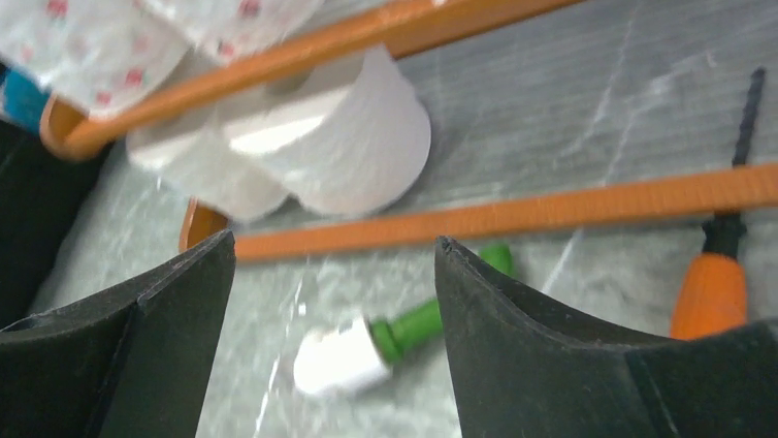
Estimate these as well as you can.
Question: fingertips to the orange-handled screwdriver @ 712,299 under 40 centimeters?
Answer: Yes.

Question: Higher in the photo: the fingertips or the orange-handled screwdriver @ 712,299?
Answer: The fingertips.

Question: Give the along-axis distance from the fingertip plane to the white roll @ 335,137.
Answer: Roughly 0.103 meters.

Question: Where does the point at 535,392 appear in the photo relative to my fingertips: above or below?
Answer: Below.

